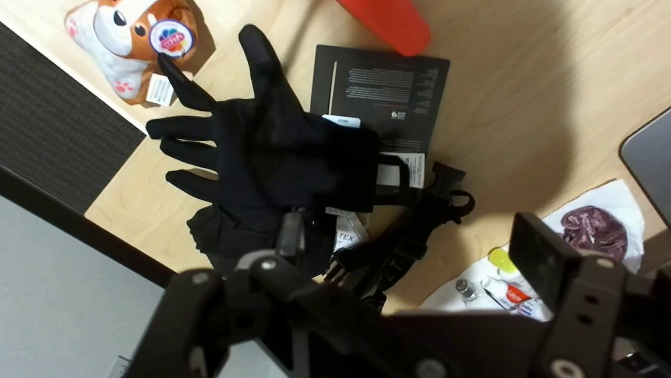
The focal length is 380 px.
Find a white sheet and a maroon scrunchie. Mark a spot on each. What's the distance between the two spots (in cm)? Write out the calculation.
White sheet: pixel (631, 213), depth ≈ 43.4 cm
Maroon scrunchie: pixel (595, 233), depth ≈ 43.6 cm
Difference across the image ≈ 4.5 cm
Depth difference = 43.6 - 43.4 = 0.2 cm
Distance = √(difference across the image² + depth difference²) = √(4.5² + 0.2²) = 4.5 cm
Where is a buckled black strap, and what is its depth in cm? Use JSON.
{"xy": [401, 247], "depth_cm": 42.8}
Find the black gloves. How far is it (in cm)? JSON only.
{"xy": [293, 157], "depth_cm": 35.6}
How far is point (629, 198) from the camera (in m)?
0.43
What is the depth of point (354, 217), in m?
0.44
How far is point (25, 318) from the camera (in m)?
1.01
